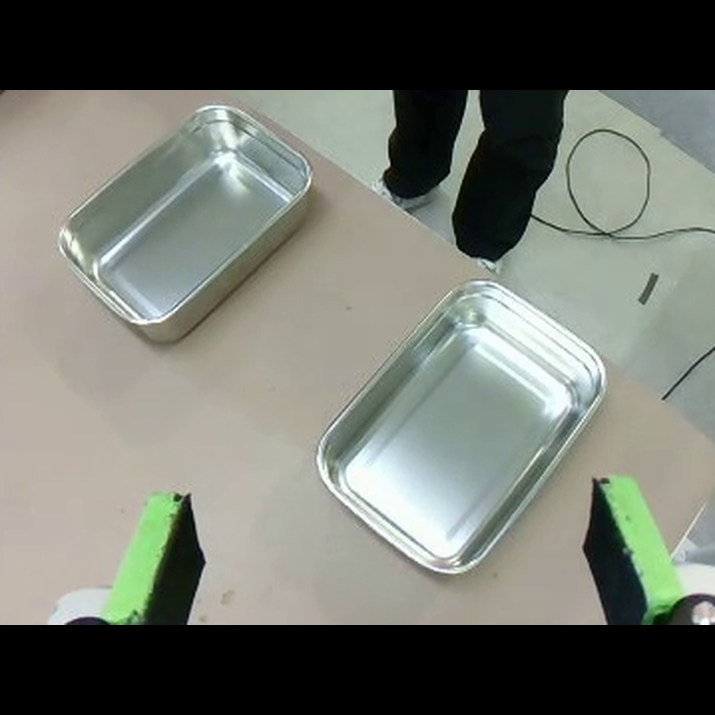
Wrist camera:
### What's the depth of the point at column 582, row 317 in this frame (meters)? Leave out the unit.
1.53

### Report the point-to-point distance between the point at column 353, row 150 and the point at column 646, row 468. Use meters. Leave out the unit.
1.38

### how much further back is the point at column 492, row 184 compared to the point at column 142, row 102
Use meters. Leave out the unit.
0.64

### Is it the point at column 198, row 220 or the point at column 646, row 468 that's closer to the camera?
point at column 646, row 468

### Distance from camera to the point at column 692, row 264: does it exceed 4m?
no

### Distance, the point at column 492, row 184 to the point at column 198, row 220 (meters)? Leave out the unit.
0.82

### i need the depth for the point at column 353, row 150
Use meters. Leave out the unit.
1.73

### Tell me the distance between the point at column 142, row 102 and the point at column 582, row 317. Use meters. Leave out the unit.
1.15

